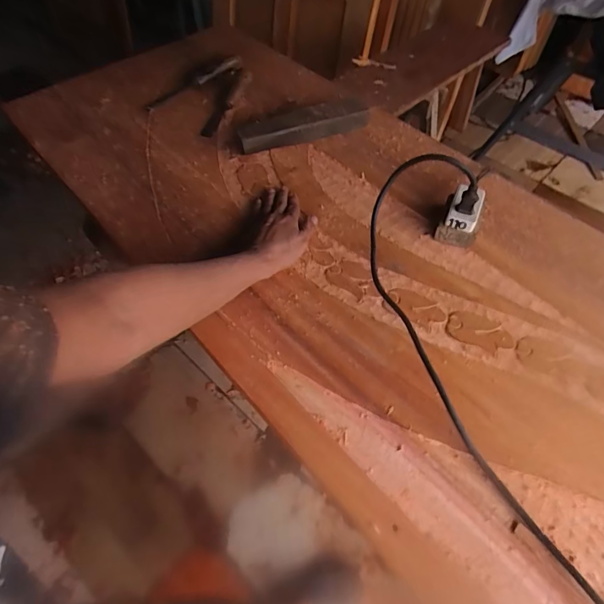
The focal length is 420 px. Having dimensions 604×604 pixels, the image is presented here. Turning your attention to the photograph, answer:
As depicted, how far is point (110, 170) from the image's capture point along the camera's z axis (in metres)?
0.741

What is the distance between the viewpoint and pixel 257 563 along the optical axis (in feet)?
3.970

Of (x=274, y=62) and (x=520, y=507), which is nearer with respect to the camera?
(x=520, y=507)

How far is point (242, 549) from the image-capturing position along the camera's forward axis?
122.4cm

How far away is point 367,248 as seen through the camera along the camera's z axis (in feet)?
2.165

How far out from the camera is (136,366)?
1507 mm

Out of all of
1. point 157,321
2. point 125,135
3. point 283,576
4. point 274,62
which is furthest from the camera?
point 283,576

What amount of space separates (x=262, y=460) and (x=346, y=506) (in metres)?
0.943

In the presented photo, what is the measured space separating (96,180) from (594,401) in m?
0.822

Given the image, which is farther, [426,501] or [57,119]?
[57,119]

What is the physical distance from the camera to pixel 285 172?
745mm

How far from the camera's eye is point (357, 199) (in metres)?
0.718

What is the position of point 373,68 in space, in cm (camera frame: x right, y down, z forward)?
(17.1, -56.2, 99.2)

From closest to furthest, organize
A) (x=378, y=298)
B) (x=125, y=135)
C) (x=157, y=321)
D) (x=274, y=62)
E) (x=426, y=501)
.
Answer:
(x=157, y=321), (x=426, y=501), (x=378, y=298), (x=125, y=135), (x=274, y=62)

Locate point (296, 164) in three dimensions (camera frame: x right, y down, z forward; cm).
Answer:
(-1.0, -25.4, 76.5)

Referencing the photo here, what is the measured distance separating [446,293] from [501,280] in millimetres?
90

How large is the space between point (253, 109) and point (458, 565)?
84.4 cm

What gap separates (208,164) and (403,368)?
1.639 ft

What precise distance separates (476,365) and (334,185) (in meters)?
0.383

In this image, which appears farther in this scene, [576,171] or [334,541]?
[576,171]

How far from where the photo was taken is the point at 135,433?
1.397 m

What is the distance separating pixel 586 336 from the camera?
56.8 cm

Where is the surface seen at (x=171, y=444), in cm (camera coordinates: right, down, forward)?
(-42.8, 46.6, 138.3)
